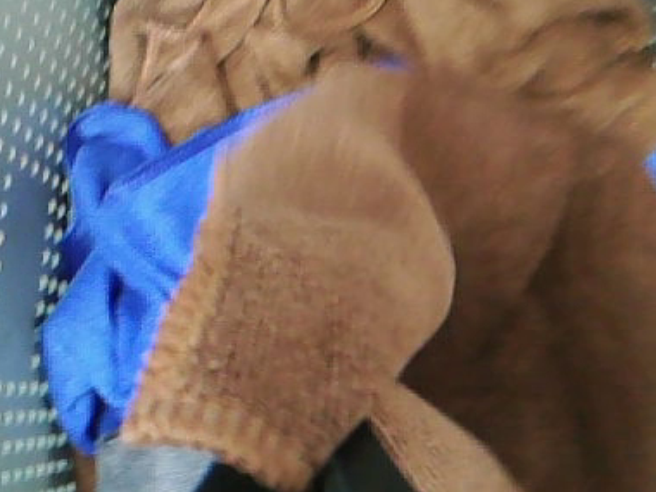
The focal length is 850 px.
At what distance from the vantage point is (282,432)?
99mm

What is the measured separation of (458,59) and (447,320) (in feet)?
0.353

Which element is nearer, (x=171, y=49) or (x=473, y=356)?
(x=473, y=356)

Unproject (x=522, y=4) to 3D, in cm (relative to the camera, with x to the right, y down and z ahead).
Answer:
(7.6, -9.5, 33.8)

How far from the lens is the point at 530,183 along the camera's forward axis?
312 millimetres

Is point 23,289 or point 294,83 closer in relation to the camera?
point 23,289

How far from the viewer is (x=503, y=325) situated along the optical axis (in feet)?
1.025

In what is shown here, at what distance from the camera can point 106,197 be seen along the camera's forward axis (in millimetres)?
322

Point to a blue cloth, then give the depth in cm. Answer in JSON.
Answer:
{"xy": [116, 263], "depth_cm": 32.8}

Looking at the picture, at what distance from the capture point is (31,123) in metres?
0.312

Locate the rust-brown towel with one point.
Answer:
[313, 277]

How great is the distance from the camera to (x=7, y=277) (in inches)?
11.80

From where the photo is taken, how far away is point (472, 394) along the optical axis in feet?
0.997

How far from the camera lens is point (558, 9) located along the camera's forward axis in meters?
0.333

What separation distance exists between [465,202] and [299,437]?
226mm

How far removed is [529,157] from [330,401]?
22.3 cm

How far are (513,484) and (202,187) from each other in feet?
0.514

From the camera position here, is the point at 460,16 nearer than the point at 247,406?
No

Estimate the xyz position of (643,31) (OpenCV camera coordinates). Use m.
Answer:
(0.124, -0.084, 0.340)
